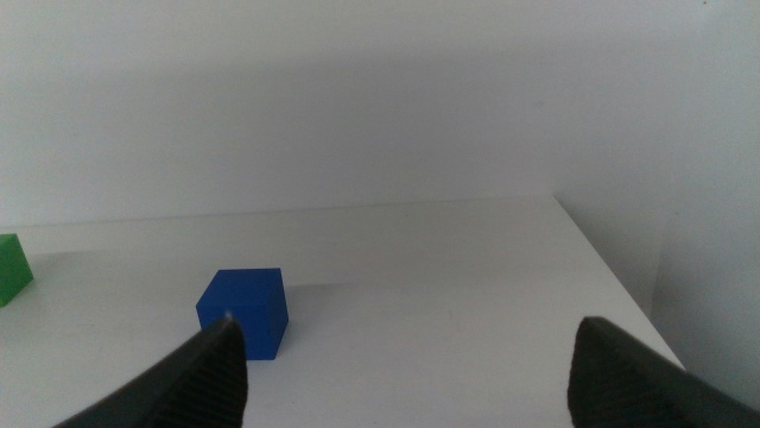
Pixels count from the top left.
Q1. what's the side-to-side gap from the fingers to the blue cube
[metres]
A1. 0.106 metres to the left.

Q2. How far must the end effector move forward until its tips are level with the blue cube in metres?
A2. 0.239 metres.

